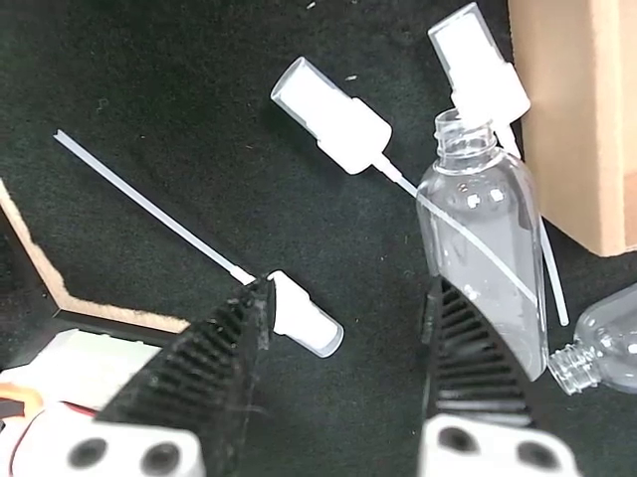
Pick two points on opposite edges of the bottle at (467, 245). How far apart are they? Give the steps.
Real span ≈ 4.1 cm
Edge pixels: (425, 248), (540, 241)
Apparent span = √((540 − 425)² + (248 − 241)²) = 115 px
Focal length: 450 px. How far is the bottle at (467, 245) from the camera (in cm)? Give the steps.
Depth = focal length × real span / apparent span = 450 × 4.1 / 115 = 16.0 cm
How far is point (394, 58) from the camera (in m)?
0.171
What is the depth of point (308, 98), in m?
0.160
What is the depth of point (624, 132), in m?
0.178
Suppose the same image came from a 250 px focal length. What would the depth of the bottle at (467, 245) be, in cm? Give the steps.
Depth = focal length × real span / apparent span = 250 × 4.1 / 115 = 8.9 cm
